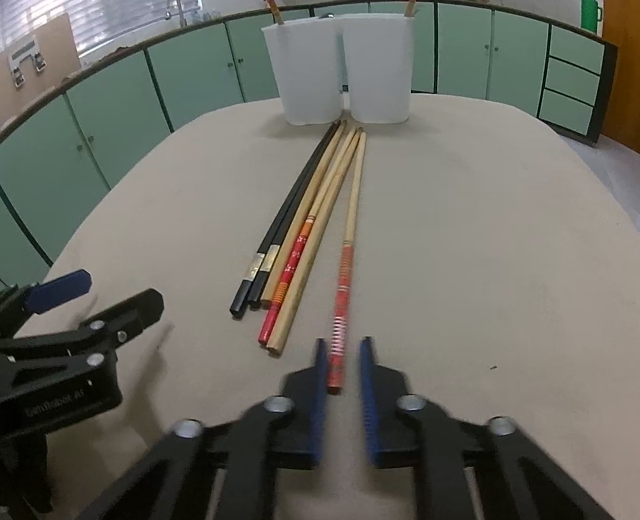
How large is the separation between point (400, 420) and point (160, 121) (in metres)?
1.565

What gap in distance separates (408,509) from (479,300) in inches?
3.90

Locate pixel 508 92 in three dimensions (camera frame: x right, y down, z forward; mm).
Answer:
(1186, -1107, 1395)

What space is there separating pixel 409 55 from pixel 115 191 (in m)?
0.359

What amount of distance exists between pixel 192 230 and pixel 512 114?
38.9 centimetres

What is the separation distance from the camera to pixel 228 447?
61mm

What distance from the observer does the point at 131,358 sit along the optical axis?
5.22 inches

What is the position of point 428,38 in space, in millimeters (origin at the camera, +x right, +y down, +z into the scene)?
(674, -1471, 1436)

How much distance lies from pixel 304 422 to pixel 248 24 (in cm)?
194.1

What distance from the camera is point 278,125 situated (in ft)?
1.037

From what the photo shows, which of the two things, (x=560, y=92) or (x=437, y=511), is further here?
(x=560, y=92)

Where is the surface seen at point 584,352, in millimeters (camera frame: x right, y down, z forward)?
(126, 44, 93)

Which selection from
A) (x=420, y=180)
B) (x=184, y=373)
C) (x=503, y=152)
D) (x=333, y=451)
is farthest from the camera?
(x=503, y=152)

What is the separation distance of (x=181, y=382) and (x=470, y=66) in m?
2.118

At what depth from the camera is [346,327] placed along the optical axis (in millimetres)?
129

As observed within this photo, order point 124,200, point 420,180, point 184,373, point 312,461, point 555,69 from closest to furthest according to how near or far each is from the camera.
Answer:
point 312,461
point 184,373
point 420,180
point 124,200
point 555,69

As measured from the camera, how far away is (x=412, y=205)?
0.180 meters

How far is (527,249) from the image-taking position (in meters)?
0.141

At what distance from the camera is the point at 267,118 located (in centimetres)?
34.1

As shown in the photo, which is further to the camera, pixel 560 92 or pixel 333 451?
pixel 560 92

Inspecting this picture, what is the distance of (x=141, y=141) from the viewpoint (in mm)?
1149

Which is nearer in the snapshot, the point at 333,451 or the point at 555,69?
the point at 333,451

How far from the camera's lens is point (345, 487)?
3.24 inches
